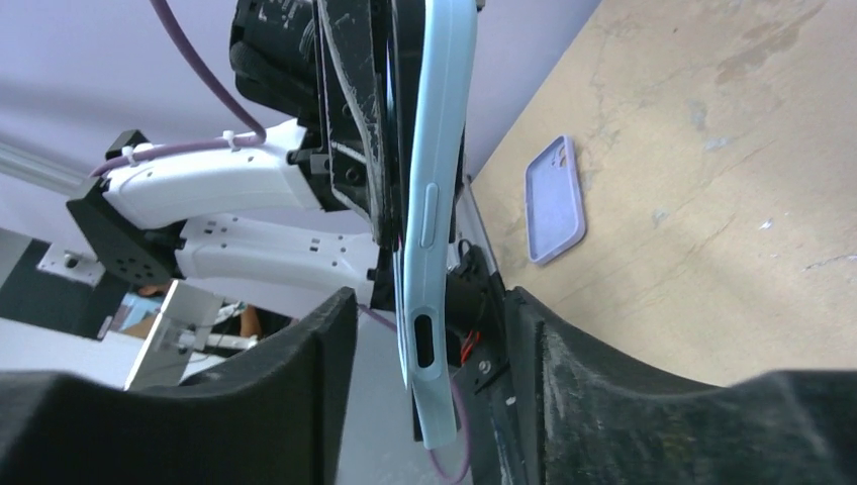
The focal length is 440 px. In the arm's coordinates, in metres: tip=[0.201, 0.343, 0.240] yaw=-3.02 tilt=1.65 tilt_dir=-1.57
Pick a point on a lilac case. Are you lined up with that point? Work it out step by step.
Lilac case: pixel (557, 197)
Where the gripper would land if lowered straight down: (795, 441)
Offset right in the image: about -0.082 m
Offset up in the image: about 0.298 m
Image right, in the arm's axes = (cos(yaw), sin(yaw)) = (cos(-3.02), sin(-3.02)) = (-0.993, -0.121)
Image up, in the arm's axes = (-sin(yaw), cos(yaw)) = (0.121, -0.993)
Move = offset right * image right + offset up * image up = -0.082 * (-0.993, -0.121) + 0.298 * (0.121, -0.993) = (0.117, -0.286) m
Target = tip + move = (0.201, 0.343) + (0.117, -0.286) = (0.318, 0.057) m
Length of the move = sqrt(0.117^2 + (-0.286)^2) = 0.309 m
Lined up (within 0.02 m)? 0.309 >= 0.02, so no
